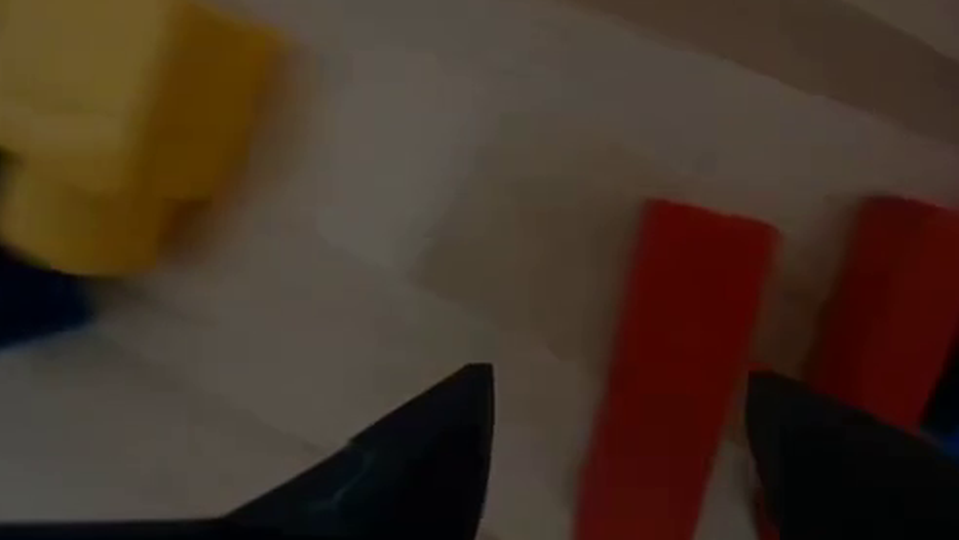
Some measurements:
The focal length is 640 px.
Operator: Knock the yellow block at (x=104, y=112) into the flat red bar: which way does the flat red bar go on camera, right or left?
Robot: right
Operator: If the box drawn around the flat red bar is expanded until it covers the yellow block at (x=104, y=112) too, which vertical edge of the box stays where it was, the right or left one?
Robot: right
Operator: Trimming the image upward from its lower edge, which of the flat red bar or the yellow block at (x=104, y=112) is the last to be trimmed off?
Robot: the yellow block
